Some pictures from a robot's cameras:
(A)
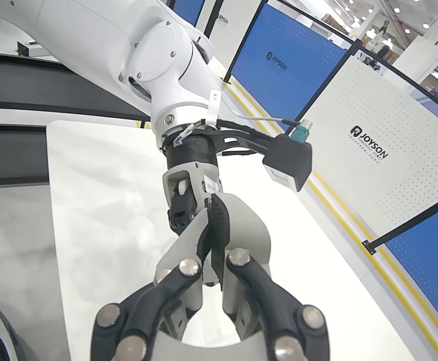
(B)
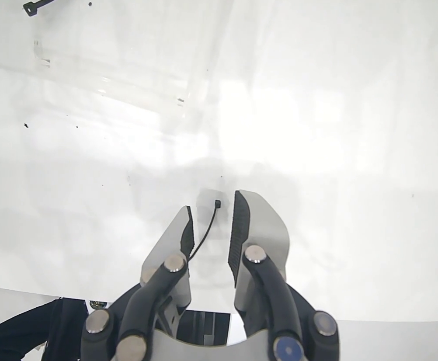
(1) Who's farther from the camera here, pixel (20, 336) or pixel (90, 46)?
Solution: Pixel (20, 336).
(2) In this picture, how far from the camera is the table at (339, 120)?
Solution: 0.12 m.
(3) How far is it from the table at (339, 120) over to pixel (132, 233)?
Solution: 0.16 m.
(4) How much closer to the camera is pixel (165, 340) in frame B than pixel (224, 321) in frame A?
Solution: 0.23 m.
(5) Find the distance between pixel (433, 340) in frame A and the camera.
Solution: 1.40 m.
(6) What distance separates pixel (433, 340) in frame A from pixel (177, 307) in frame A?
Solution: 2.46 m.
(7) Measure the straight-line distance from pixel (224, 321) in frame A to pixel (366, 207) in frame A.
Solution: 1.86 m.
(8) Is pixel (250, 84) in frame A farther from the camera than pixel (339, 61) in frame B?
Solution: Yes.
